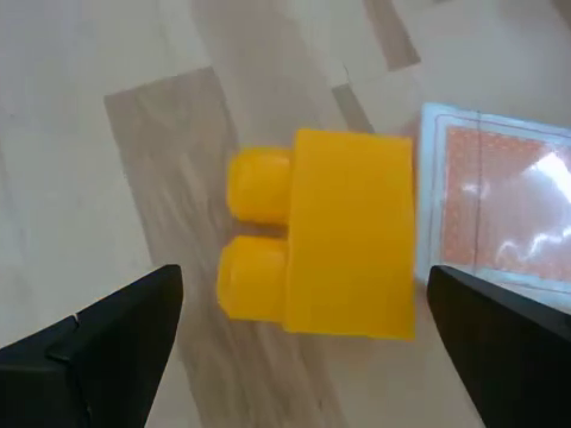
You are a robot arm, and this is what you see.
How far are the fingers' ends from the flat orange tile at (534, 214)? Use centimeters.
About 9.7 cm

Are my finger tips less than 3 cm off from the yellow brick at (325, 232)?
Yep

